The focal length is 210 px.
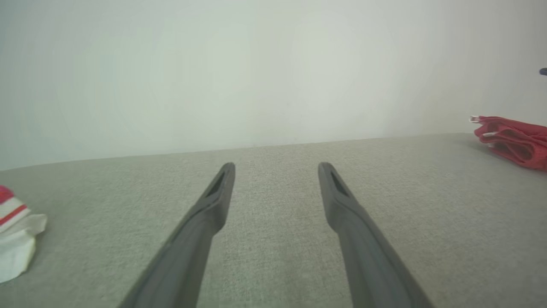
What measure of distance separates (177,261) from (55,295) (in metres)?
0.155

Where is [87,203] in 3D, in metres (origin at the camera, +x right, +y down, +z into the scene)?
(-0.197, 0.042, 0.212)

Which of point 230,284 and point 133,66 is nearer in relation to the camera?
point 230,284

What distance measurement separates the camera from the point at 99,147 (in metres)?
0.451

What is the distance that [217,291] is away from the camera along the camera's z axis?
0.140 m

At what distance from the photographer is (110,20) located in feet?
1.195

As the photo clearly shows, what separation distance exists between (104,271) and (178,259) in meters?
0.143

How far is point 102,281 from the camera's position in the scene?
5.59 inches

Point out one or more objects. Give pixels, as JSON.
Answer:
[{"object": "garment", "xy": [513, 141]}]

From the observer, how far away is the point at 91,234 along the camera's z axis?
0.176 metres

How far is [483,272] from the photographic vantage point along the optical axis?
0.519 ft

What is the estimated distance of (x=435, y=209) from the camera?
22.0cm

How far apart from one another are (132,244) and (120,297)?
4.5 centimetres

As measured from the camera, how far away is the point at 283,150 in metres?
0.347

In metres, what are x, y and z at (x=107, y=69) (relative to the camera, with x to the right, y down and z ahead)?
(-0.328, -0.187, 0.396)

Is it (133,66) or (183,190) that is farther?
(133,66)

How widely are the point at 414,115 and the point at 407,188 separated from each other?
0.476m

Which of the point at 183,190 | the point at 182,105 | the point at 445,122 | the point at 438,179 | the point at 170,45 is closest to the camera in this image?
the point at 183,190
